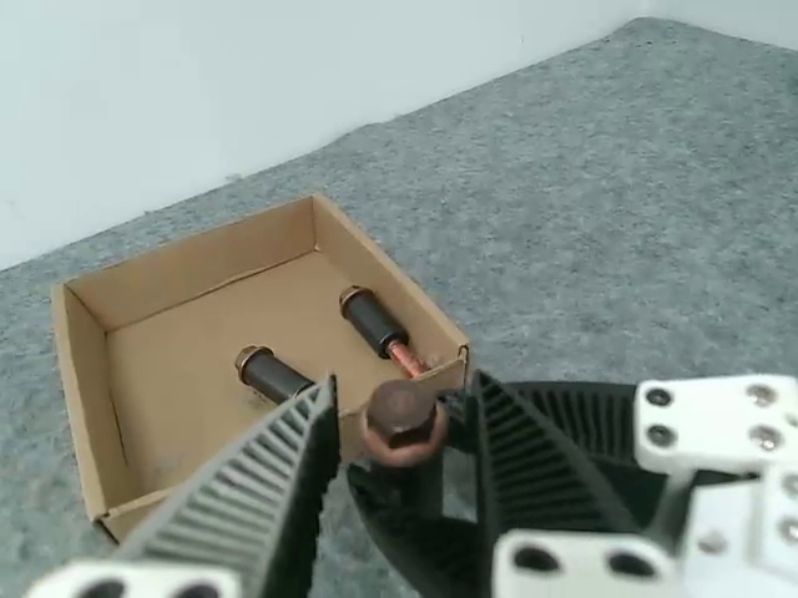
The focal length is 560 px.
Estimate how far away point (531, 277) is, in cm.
31.7
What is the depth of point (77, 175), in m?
0.368
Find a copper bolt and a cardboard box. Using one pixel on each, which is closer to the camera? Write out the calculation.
Copper bolt: pixel (403, 417), depth ≈ 11.7 cm
Cardboard box: pixel (153, 327), depth ≈ 31.1 cm
Depths: 11.7 < 31.1
Closer: copper bolt
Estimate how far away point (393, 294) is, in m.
0.278
